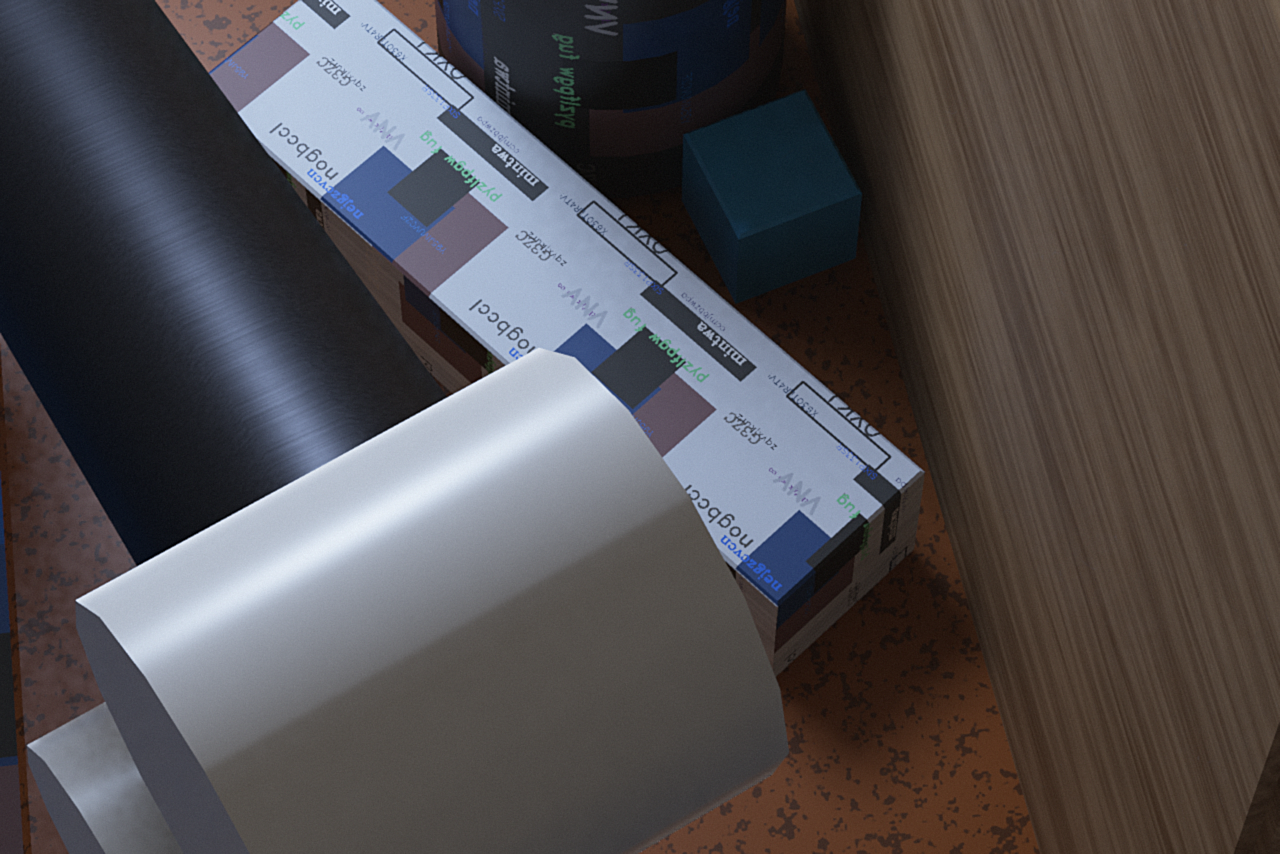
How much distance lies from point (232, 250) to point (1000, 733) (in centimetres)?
34.4

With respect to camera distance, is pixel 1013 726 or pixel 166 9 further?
pixel 166 9

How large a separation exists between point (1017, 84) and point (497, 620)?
0.878ft

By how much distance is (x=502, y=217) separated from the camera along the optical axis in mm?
903

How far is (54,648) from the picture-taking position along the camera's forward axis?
0.896m

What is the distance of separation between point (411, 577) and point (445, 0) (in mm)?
418

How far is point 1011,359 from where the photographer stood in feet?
2.632

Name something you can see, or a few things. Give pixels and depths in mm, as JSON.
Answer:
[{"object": "box", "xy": [580, 286], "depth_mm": 895}]

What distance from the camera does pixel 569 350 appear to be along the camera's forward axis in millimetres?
887

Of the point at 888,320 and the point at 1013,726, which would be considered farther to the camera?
the point at 888,320

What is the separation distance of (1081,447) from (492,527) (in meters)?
0.258

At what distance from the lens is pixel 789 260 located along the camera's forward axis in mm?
930

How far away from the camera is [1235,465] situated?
644 millimetres

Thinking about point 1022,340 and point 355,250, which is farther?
point 355,250

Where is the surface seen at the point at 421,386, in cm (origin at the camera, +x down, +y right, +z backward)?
(-0.6, -3.1, -56.7)

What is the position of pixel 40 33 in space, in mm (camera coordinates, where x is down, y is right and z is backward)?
(-62, -95, -641)

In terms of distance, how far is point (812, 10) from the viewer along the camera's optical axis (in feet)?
3.131

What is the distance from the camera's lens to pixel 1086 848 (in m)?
0.822
